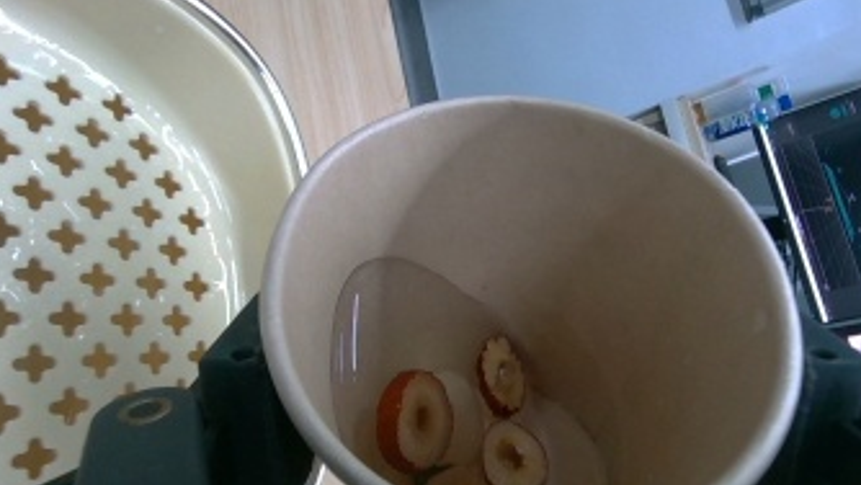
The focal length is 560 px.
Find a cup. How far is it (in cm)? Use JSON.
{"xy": [632, 248], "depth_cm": 10.3}
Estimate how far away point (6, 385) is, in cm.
10.8
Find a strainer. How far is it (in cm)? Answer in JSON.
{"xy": [29, 210], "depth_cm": 12.0}
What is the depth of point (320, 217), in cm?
8.4
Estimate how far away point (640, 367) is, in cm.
10.8
